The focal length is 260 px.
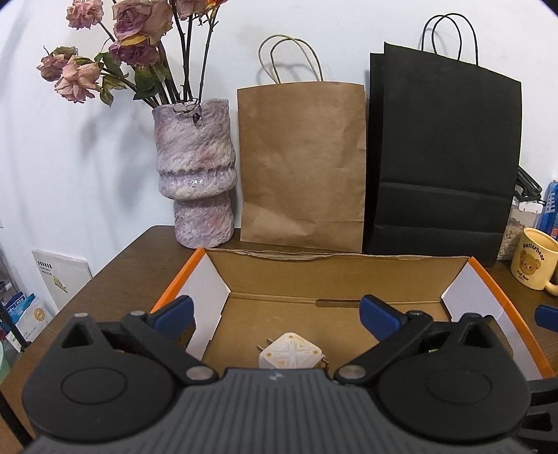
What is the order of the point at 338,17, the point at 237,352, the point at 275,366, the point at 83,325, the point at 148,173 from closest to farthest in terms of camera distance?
the point at 83,325 → the point at 275,366 → the point at 237,352 → the point at 338,17 → the point at 148,173

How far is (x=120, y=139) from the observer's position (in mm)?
488

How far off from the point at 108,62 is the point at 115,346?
0.45 m

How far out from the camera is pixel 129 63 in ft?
0.79

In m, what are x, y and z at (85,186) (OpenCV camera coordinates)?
(-0.516, -0.126, 0.556)

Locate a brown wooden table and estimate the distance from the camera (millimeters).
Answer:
(115,276), 359 millimeters

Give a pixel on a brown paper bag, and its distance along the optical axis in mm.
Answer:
[302,164], 392 mm

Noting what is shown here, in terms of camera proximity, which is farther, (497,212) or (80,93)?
(497,212)

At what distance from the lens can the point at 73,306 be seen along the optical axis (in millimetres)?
285

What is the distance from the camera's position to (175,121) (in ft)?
1.08

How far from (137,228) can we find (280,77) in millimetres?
476

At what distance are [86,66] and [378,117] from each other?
429mm

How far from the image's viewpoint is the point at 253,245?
1.462 ft

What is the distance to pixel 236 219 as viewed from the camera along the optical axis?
1.649 feet

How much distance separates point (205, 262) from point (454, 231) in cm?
36.9

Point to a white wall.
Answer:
(70, 168)

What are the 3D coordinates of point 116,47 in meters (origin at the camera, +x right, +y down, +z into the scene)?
(-0.196, -0.227, 0.210)

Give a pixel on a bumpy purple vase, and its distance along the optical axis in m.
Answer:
(195,175), 0.369 m

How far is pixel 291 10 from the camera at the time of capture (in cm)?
33.3

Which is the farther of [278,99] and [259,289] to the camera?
[278,99]

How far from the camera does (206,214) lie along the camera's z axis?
0.41 metres

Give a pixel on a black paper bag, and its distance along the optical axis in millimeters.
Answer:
(443, 161), 310 millimeters
